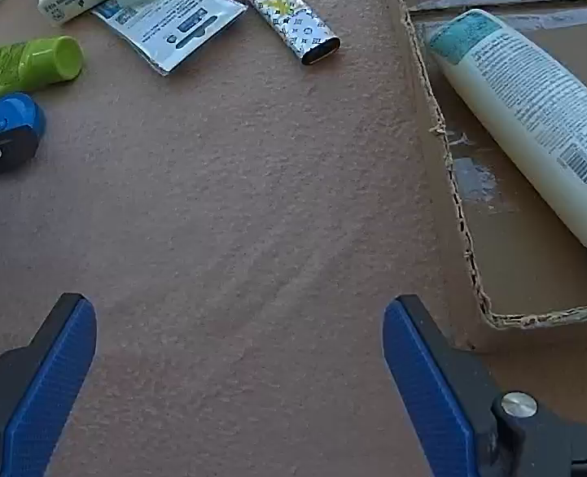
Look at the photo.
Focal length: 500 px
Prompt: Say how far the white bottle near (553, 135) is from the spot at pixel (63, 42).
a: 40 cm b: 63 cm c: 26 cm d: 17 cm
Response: c

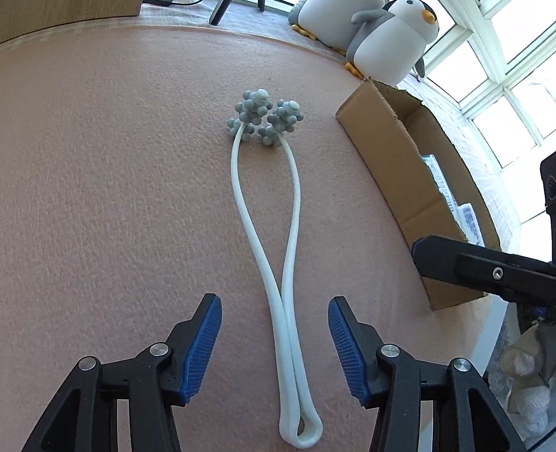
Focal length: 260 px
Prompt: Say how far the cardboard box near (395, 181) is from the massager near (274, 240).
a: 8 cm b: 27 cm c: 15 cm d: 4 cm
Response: c

